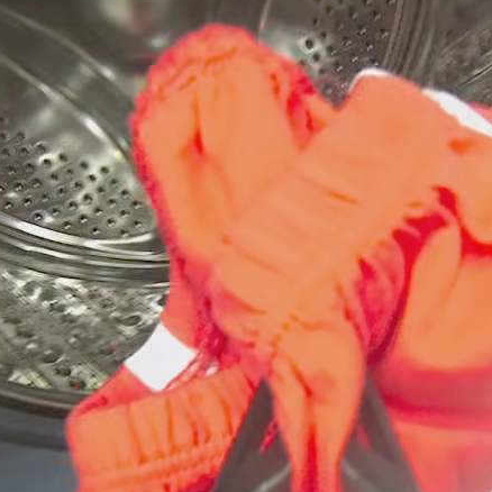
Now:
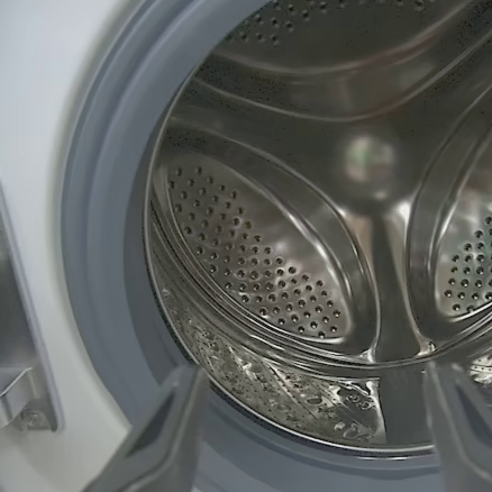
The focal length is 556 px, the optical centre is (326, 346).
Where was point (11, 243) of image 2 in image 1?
out of view
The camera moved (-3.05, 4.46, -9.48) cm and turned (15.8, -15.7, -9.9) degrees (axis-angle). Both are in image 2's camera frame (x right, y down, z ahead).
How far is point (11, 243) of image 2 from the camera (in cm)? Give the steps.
In image 1: out of view, so can't triangulate
Depth by eye ~ 26.2 cm
